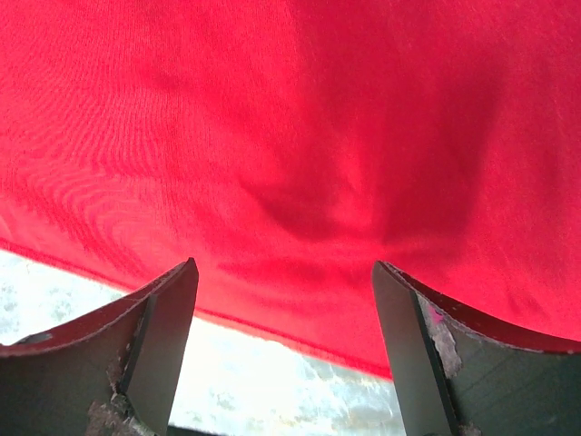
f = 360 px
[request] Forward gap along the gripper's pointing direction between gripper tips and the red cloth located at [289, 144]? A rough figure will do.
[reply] 4 centimetres
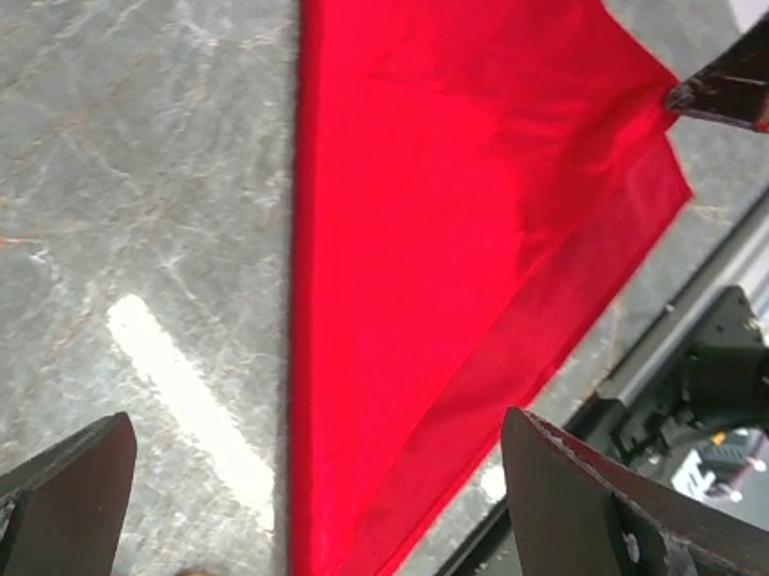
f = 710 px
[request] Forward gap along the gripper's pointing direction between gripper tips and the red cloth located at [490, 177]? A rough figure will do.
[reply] 30 centimetres
